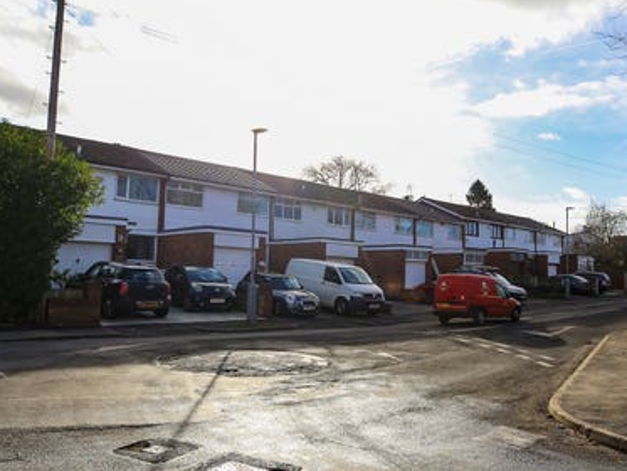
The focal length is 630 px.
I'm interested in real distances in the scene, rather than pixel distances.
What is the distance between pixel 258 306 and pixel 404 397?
1438 centimetres

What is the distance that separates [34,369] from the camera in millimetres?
10006

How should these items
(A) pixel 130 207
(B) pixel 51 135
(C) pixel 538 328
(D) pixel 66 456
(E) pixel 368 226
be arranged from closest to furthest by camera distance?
(D) pixel 66 456
(B) pixel 51 135
(C) pixel 538 328
(A) pixel 130 207
(E) pixel 368 226

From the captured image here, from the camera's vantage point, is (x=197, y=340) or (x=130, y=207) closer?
(x=197, y=340)

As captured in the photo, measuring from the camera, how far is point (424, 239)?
50.2 meters

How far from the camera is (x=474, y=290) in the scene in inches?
895

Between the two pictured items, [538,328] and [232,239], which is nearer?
[538,328]

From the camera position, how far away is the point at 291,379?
33.3 ft

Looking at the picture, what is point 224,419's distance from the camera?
23.7 ft

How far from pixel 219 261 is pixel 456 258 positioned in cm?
2024

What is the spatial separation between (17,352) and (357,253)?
83.9ft

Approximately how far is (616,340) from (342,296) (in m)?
10.5

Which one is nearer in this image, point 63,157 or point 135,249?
point 63,157

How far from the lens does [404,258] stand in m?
36.8

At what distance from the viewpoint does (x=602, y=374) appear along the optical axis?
1115cm

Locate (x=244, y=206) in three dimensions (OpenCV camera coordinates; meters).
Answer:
(-3.91, -1.68, 35.15)

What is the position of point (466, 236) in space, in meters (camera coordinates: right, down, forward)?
(13.76, 0.02, 57.21)

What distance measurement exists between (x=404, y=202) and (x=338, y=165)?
20.4 metres

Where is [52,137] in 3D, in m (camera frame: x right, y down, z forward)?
(-7.83, -2.95, 18.38)

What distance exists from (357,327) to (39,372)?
12953mm

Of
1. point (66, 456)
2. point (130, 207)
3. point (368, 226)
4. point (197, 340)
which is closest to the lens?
point (66, 456)

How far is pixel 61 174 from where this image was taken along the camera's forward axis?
16919mm

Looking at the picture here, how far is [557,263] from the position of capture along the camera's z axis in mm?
67339
